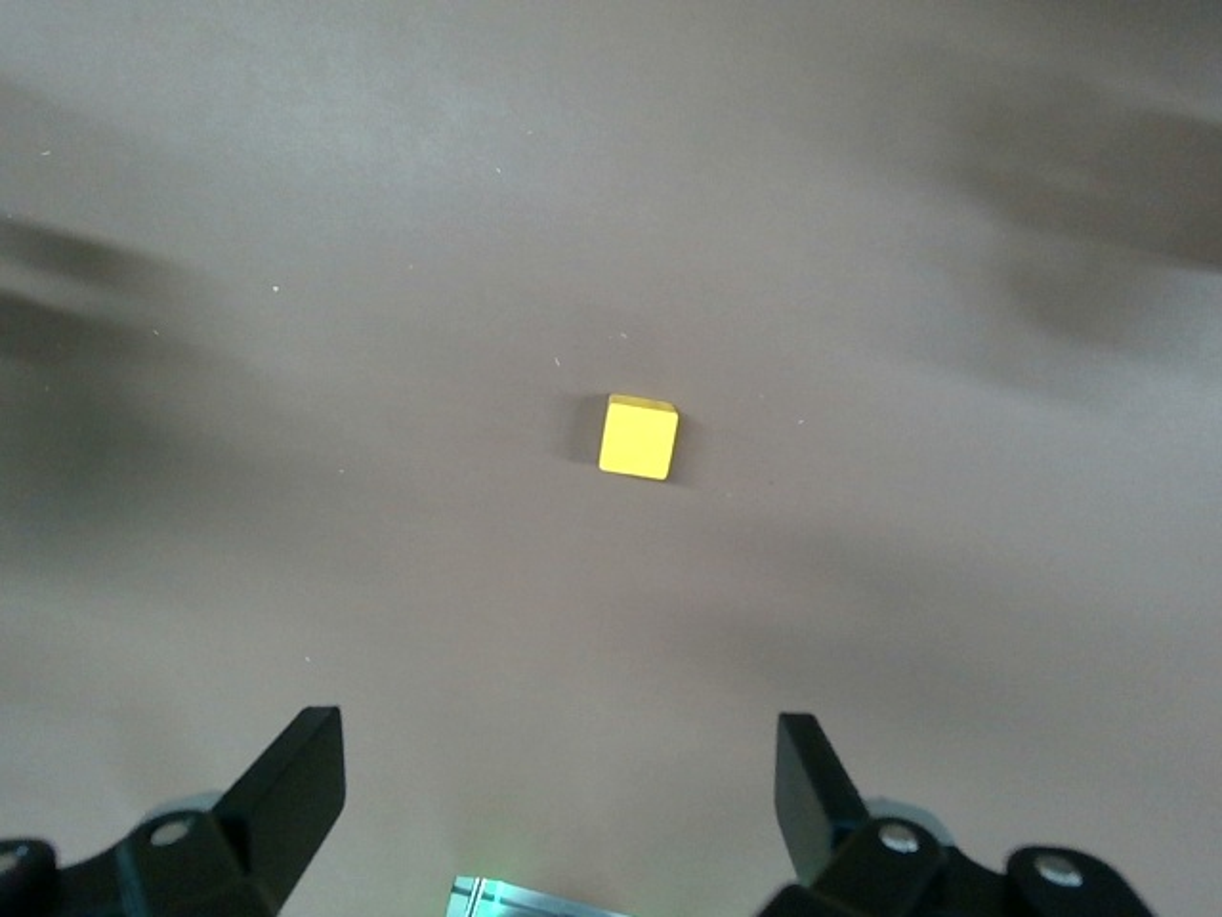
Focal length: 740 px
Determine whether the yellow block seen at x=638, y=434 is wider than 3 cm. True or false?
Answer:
true
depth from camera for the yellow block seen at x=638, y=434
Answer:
around 52.9 cm
